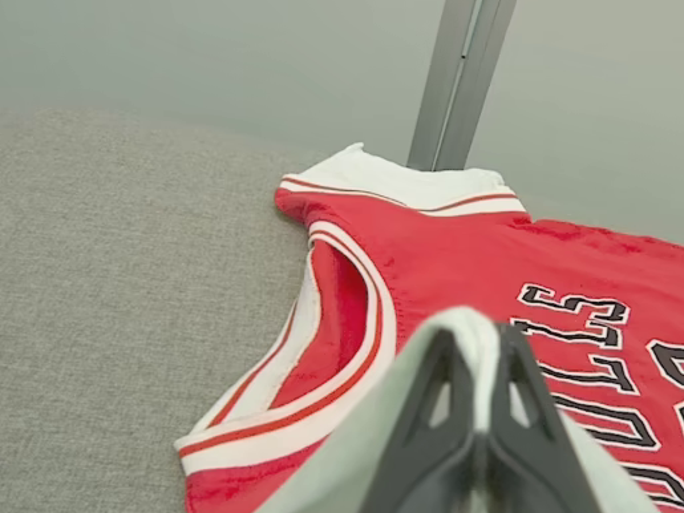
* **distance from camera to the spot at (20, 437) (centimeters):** 23.7
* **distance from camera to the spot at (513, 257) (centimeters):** 37.9
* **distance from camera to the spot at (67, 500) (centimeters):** 22.0
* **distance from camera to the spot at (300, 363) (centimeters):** 27.0
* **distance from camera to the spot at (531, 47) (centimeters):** 74.1
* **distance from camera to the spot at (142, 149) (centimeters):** 44.1
